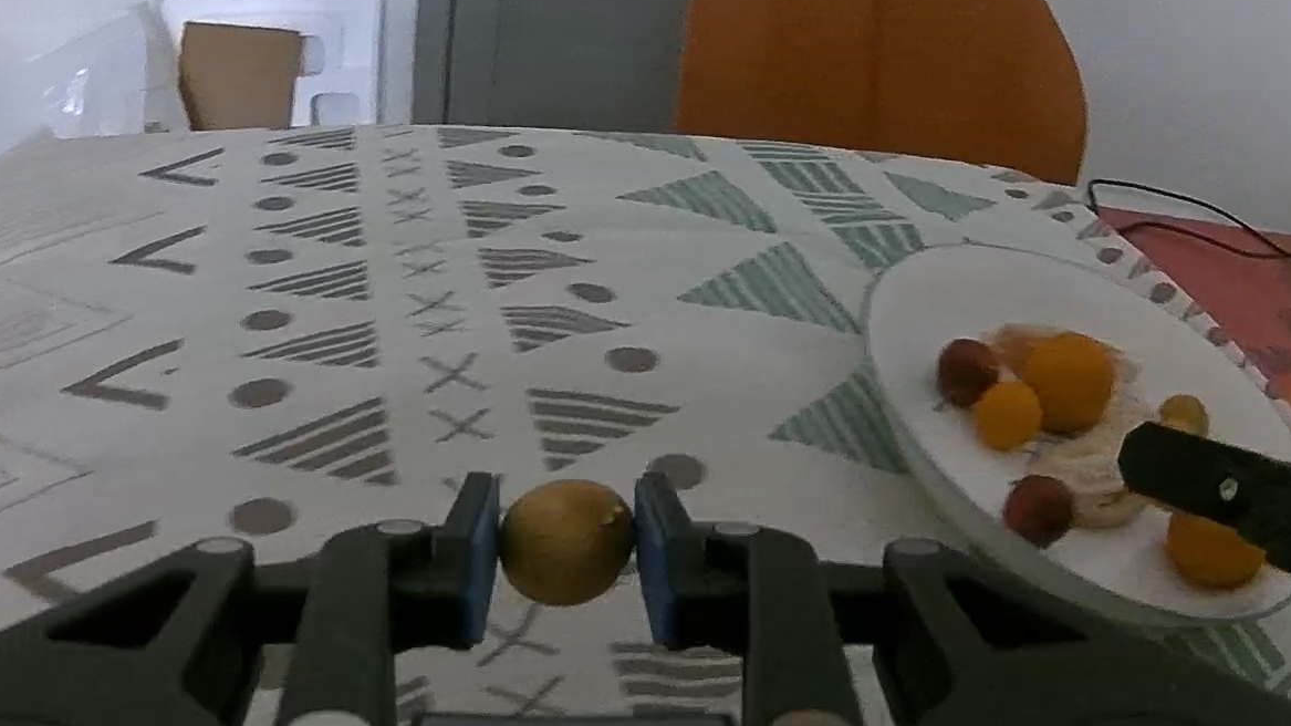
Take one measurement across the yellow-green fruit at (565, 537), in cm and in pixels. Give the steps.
True size: about 2.1 cm
Endpoints: (565, 480), (565, 605)
Apparent size = 605 - 480 = 125 px
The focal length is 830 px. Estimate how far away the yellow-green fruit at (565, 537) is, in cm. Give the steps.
Depth = focal length * true size / apparent size = 830 * 2.1 / 125 = 13.9 cm
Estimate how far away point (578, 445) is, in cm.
26.1
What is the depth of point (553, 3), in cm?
159.8
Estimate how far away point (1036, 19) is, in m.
0.739
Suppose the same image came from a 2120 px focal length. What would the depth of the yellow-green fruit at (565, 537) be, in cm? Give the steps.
Depth = focal length * true size / apparent size = 2120 * 2.1 / 125 = 35.6 cm
